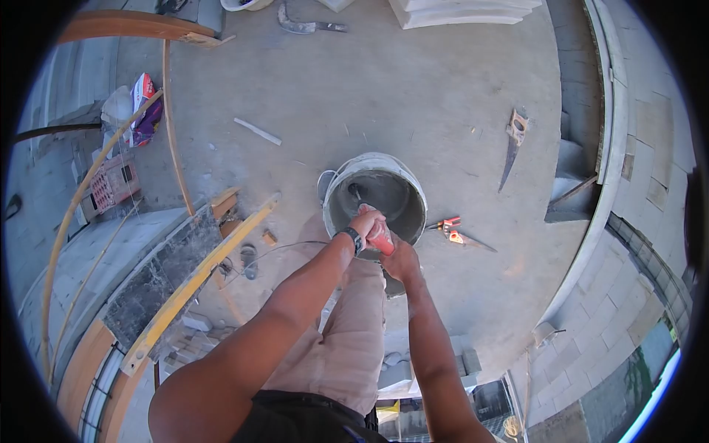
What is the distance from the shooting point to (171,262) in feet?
1.74

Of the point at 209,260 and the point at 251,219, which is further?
the point at 251,219

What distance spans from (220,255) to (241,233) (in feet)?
0.46

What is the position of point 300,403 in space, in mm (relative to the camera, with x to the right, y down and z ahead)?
(-108, 357, 343)

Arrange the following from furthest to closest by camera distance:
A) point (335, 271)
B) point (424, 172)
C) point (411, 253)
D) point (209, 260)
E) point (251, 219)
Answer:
point (424, 172), point (251, 219), point (209, 260), point (411, 253), point (335, 271)

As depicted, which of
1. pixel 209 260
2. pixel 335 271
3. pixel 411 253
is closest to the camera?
pixel 335 271

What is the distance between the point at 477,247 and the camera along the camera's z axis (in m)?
1.13

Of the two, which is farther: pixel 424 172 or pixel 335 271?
pixel 424 172

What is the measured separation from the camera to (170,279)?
0.52m

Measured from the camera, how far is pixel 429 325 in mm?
408

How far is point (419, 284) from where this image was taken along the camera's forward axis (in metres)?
0.48

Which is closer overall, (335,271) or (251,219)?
(335,271)

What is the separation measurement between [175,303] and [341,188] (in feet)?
2.30

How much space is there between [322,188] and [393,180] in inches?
12.56

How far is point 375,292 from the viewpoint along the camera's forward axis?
0.70 meters

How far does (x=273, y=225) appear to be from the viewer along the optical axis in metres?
1.13

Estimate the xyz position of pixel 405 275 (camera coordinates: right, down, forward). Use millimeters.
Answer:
(117, 115, 501)

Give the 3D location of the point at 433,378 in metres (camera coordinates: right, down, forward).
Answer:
(0.147, 0.287, 0.335)

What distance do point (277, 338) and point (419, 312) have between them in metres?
0.31

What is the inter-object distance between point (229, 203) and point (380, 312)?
0.78 metres

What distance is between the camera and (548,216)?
1.00 metres

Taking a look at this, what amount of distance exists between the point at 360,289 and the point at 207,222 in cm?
61.9

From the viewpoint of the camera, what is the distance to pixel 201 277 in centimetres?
59.5
